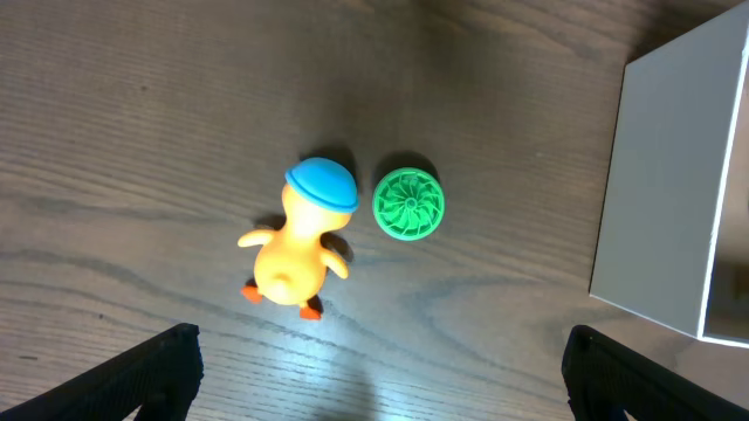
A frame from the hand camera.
What is the projected distance from the fingertips to the small orange-yellow duck near (295, 261) along the approach direction? Measure in cm.
Answer: 14.2
Approach-axis distance from fingertips to the round green ribbed disc near (410, 198), please. Measure in cm.
Answer: 17.5
Lateral shift needed to align the end effector with the round green ribbed disc near (410, 198)? Measure in cm. Count right as positive.
Answer: 2.4
Does the small orange-yellow duck near (295, 261) lie left or right of the jaws?
Answer: left
